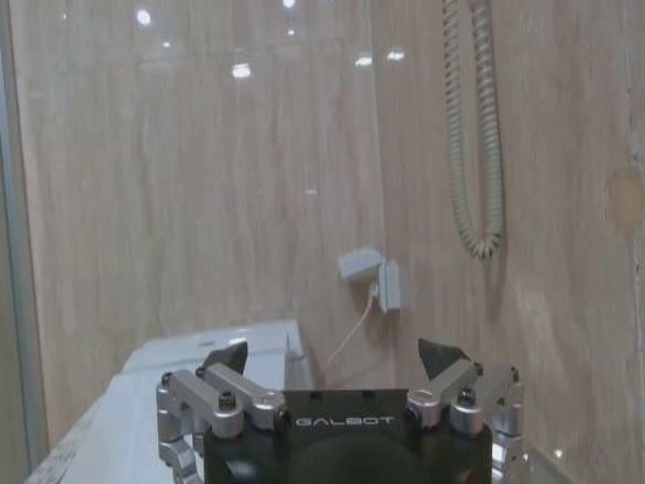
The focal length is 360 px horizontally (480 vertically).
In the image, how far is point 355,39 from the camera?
3.380 feet

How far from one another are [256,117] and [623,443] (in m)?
0.954

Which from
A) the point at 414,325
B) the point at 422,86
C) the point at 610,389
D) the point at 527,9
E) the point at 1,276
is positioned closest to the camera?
the point at 610,389

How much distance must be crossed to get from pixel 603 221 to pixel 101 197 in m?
1.133

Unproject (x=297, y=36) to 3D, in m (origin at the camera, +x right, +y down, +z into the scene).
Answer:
(-0.074, -0.447, 1.031)

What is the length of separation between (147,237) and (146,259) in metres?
0.047

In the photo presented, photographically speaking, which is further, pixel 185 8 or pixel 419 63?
pixel 185 8

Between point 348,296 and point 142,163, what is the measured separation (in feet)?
2.156

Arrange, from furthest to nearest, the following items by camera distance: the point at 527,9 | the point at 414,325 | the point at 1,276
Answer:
the point at 1,276, the point at 414,325, the point at 527,9

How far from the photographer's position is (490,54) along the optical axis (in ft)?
1.163

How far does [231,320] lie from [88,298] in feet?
1.328

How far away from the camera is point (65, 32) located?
1018 millimetres

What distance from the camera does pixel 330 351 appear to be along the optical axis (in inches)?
39.00

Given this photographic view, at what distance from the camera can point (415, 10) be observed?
64.7cm

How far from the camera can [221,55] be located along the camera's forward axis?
3.368 feet

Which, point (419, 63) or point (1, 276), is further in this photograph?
point (1, 276)

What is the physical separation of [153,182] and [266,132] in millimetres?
342

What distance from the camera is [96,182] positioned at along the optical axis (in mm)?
1013

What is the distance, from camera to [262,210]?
1013mm

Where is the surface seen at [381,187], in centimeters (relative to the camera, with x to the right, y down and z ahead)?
(16.7, -11.6, 100.1)

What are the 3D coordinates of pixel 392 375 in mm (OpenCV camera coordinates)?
(189, 269, 957)

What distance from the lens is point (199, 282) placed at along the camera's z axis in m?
1.003

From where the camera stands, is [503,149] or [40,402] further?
[40,402]
